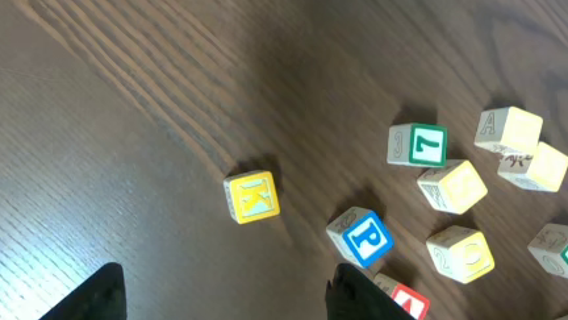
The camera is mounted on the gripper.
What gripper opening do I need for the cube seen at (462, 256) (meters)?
0.041 m
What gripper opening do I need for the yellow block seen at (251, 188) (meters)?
0.032 m
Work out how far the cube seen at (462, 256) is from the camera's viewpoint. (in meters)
0.311 m
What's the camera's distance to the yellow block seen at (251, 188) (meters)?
0.290 m
